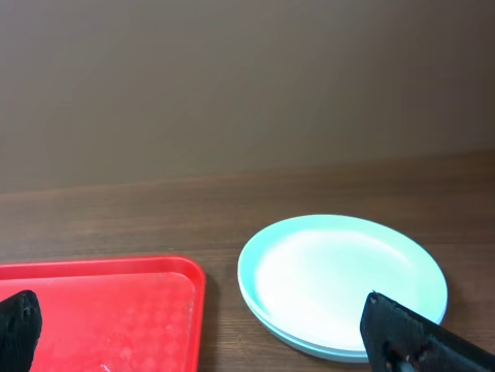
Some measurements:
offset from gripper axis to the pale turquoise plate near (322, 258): 129 mm right, 151 mm down
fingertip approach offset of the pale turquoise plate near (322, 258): 224 mm
